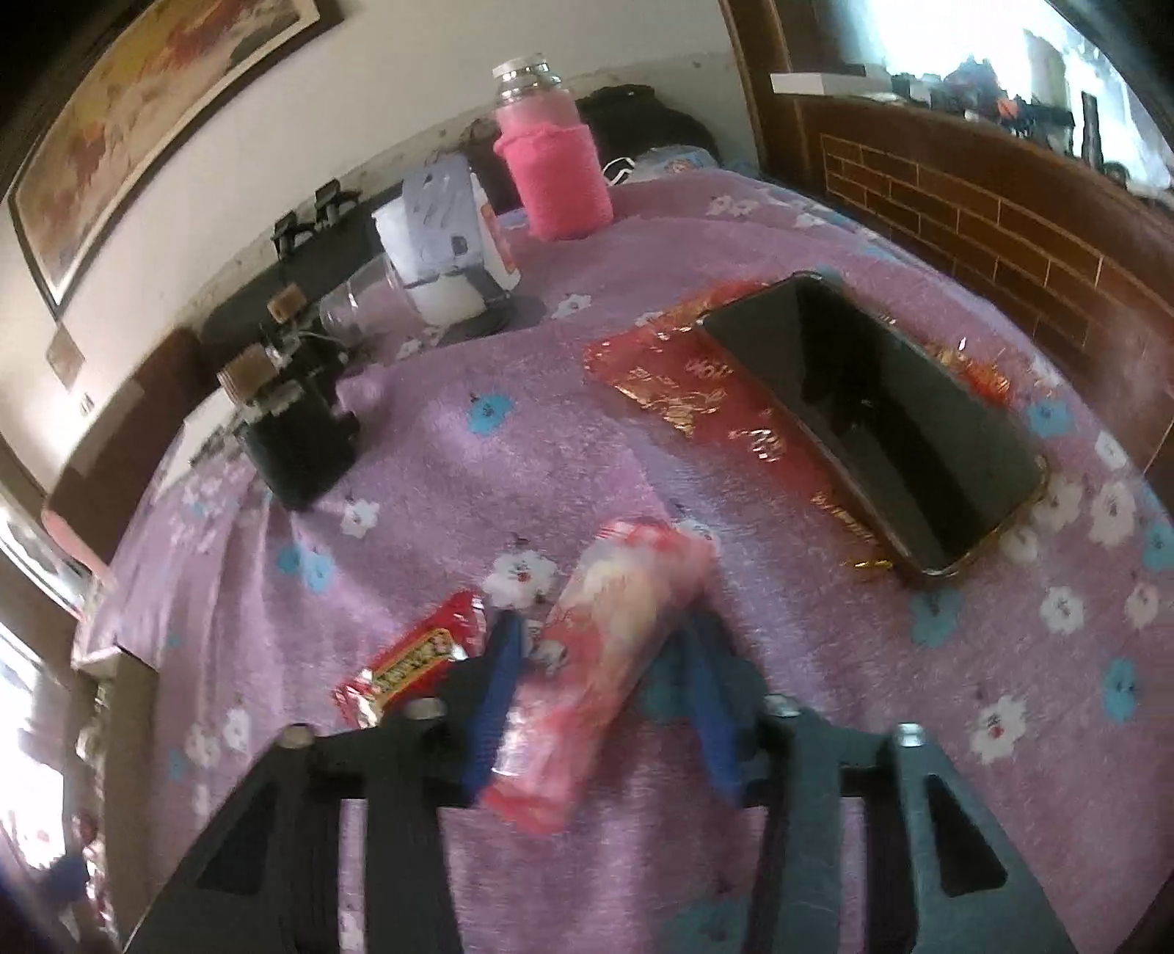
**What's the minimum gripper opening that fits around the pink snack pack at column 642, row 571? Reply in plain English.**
2.8 cm wide.

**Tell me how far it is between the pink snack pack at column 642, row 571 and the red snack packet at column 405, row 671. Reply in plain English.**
Close to 8.0 cm.

